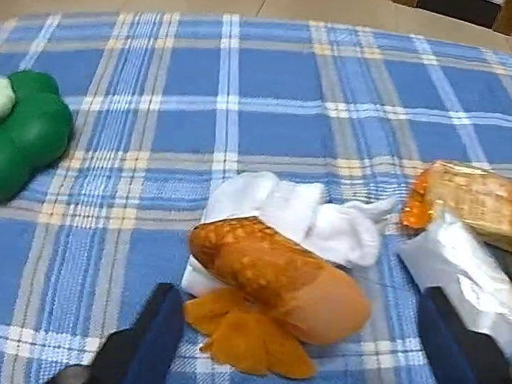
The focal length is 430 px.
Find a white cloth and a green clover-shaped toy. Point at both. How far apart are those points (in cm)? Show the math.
White cloth: at (344, 234), depth ≈ 16.3 cm
Green clover-shaped toy: at (3, 130), depth ≈ 18.3 cm
Gap across the image ≈ 17.8 cm
Depth gap = 18.3 − 16.3 = 2.0 cm
Total distance = √(gap across the image² + depth gap²) = √(17.8² + 2.0²) = 17.9 cm
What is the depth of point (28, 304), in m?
0.156
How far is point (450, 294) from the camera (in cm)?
16.6
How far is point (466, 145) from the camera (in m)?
0.258
